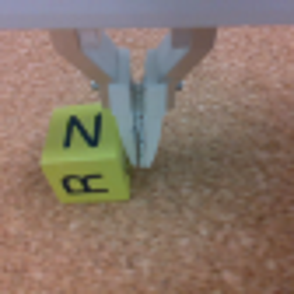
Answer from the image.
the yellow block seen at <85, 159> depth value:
17.0 centimetres
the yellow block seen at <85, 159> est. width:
3.8 centimetres
